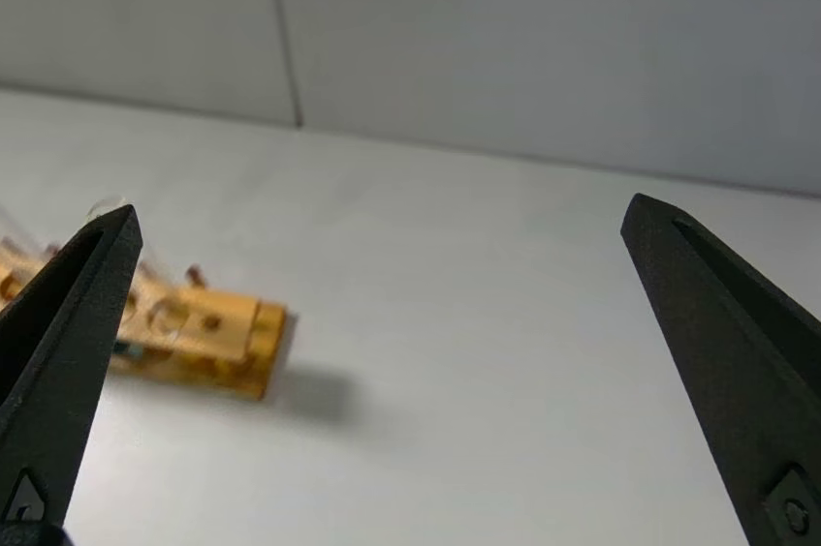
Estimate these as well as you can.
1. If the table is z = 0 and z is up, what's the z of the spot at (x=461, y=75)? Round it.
8 cm
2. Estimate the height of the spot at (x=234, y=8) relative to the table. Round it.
12 cm
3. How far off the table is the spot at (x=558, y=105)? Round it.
6 cm
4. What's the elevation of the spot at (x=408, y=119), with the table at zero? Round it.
3 cm
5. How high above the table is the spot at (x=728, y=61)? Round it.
12 cm
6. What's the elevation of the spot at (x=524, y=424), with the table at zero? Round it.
0 cm
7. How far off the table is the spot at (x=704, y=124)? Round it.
6 cm
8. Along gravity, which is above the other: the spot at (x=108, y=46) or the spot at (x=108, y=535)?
the spot at (x=108, y=46)
